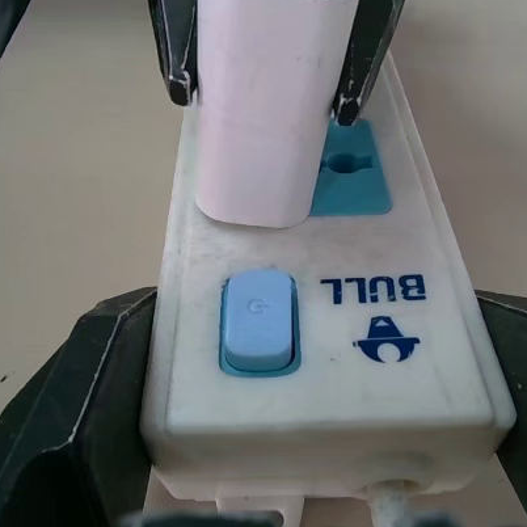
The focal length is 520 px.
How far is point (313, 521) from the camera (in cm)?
10.1
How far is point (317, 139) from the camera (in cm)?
9.0
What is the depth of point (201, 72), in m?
0.083
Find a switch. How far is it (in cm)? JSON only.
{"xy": [258, 299], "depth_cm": 8.3}
